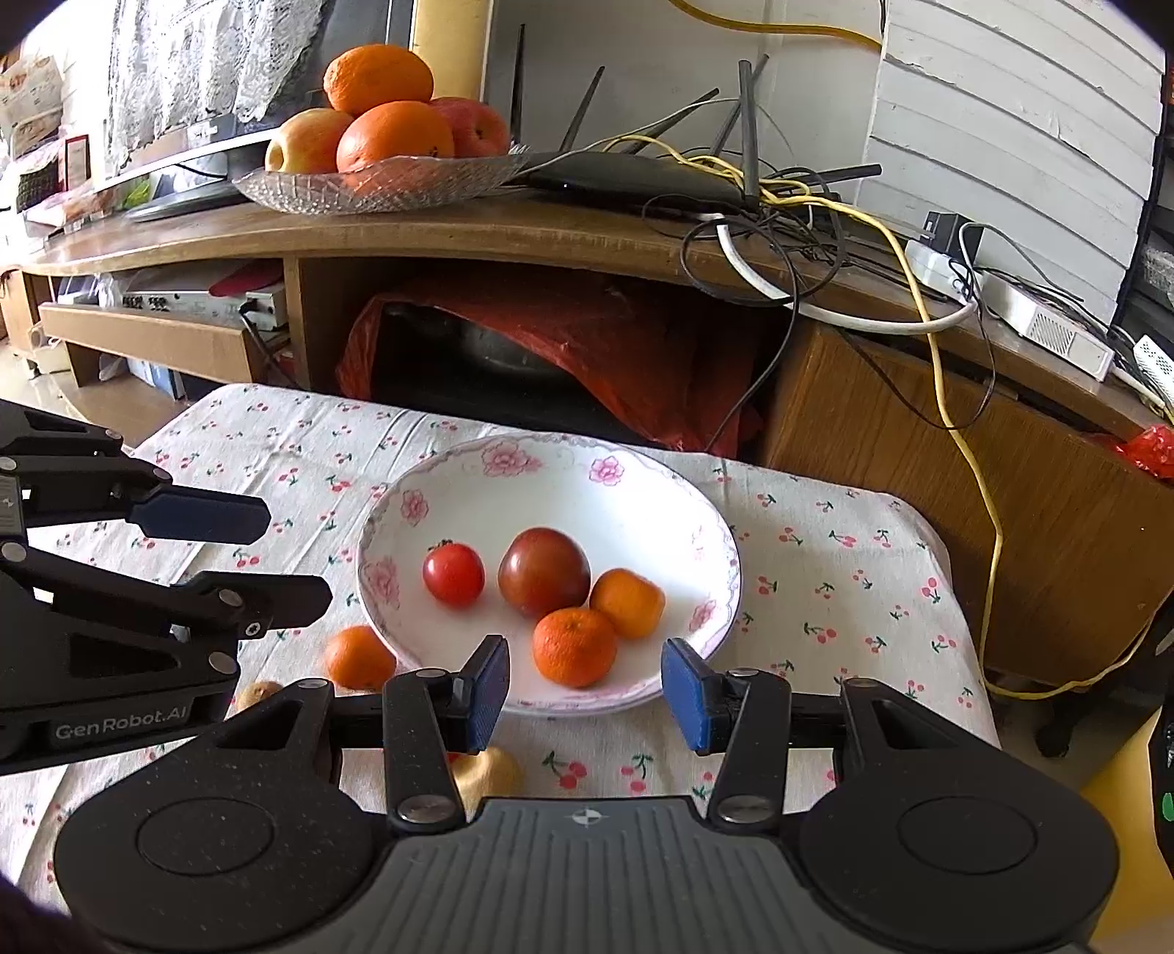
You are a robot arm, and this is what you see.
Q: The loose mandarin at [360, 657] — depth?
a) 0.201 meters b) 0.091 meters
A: a
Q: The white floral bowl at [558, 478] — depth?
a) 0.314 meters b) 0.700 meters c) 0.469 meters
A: a
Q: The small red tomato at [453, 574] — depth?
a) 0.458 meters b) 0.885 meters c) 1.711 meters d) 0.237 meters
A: d
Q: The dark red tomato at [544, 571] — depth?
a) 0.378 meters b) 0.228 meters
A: b
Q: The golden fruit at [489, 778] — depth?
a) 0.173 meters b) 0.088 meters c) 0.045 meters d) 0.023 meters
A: a
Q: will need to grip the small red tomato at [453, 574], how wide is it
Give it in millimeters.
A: 28 millimeters.
